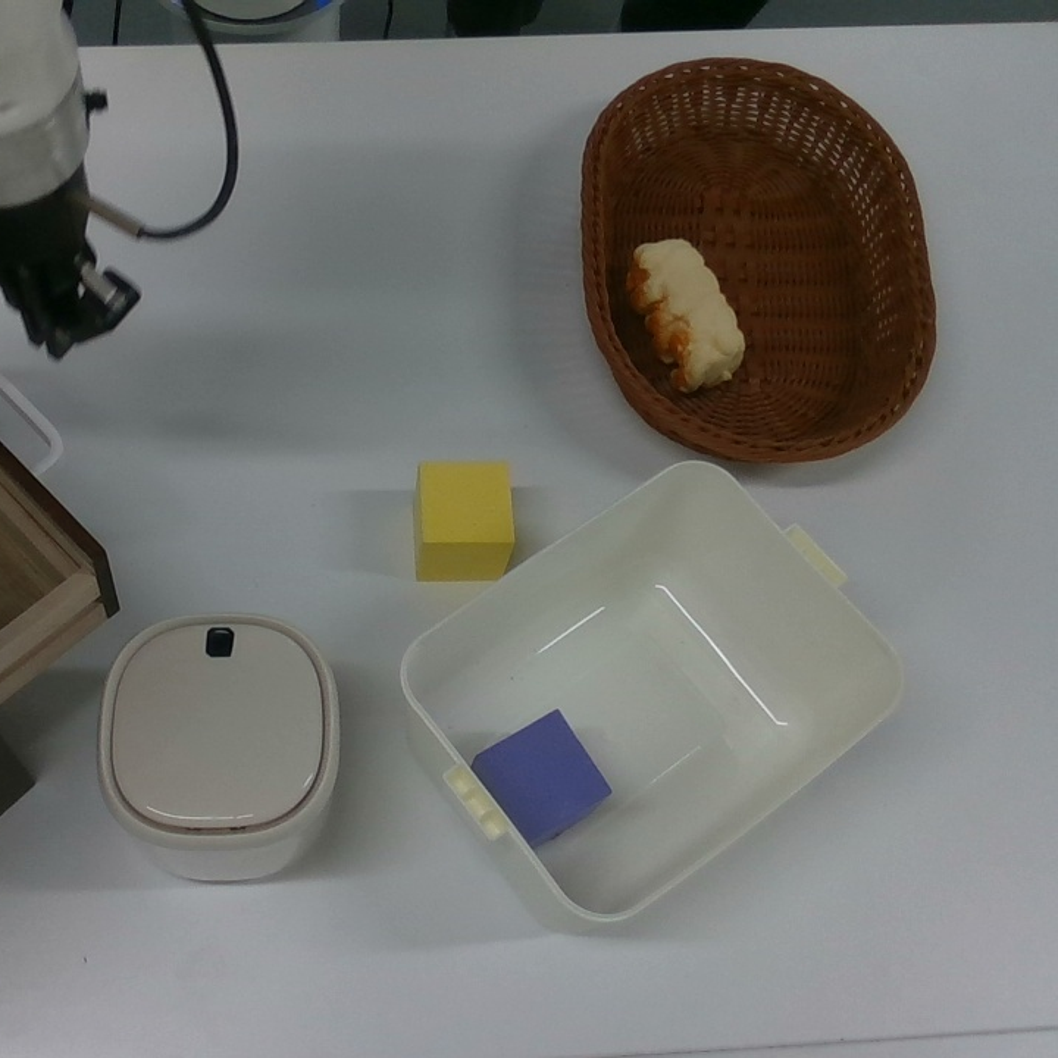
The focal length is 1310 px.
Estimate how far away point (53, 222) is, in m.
0.632
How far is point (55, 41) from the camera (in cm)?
54.5
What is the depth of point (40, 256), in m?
0.648
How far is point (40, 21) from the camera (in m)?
0.518
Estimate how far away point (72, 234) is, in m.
0.652
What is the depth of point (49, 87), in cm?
55.3
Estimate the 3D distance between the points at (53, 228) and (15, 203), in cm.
2.6
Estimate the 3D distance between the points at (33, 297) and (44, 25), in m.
0.203
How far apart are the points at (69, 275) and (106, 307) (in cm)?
2.6
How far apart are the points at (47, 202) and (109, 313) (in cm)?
8.1
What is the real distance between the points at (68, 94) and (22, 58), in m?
0.042
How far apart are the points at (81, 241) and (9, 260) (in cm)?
3.9
